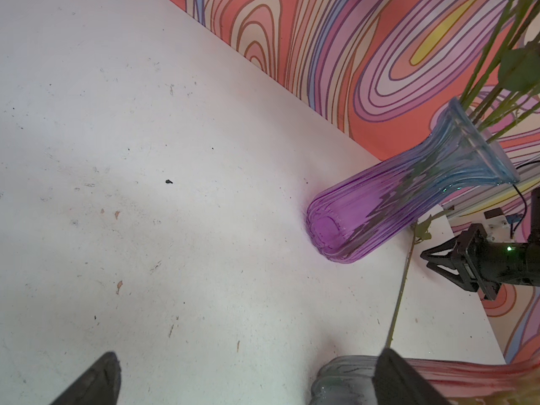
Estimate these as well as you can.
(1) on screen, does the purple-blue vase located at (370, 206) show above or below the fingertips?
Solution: above
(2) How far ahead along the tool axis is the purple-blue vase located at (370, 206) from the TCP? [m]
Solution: 0.252
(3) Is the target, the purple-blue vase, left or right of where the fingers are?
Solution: right
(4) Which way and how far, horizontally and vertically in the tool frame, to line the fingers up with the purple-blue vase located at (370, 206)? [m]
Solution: right by 0.159, then down by 0.068
